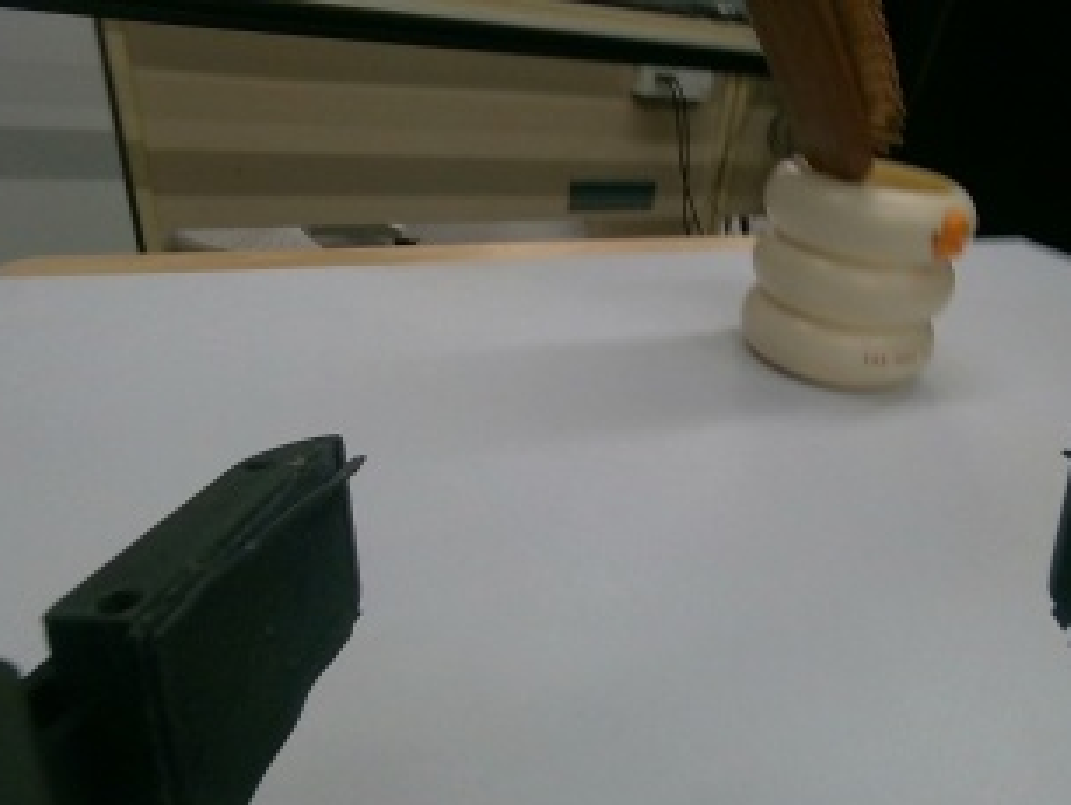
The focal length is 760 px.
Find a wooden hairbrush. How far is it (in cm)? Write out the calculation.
Pixel: (834, 96)
Endpoints: (781, 98), (894, 60)
Size in pixels = √((894 - 781)² + (98 - 60)²) = 119 px
Actual size ≈ 5.0 cm
Distance = focal length × actual size / size in pixels = 760 × 5.0 / 119 = 31.9 cm
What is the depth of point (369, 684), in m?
0.195
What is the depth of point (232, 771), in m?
0.067
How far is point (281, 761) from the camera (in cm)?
17.3
